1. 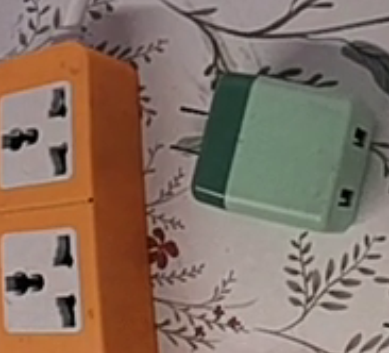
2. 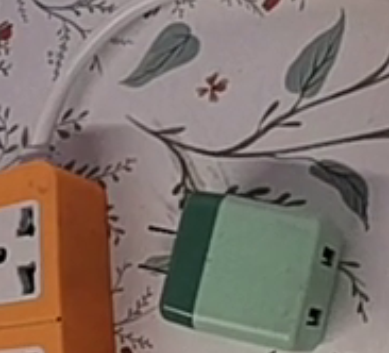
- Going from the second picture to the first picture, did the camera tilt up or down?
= down
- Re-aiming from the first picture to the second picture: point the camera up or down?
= up
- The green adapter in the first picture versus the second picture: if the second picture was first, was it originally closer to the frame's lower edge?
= yes
